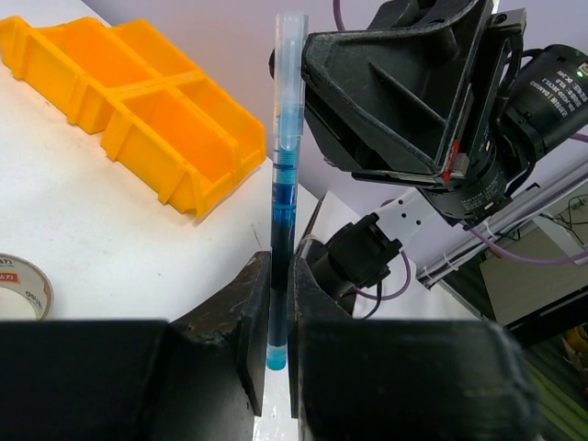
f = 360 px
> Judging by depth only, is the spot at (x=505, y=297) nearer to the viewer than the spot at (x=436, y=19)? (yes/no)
No
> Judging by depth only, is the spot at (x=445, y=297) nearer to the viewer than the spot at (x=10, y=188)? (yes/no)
No
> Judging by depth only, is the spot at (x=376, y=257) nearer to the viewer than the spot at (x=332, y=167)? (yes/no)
Yes
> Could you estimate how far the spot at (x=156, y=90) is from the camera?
Around 20.1 inches.
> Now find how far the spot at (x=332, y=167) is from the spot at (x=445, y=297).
approx 16.3 inches
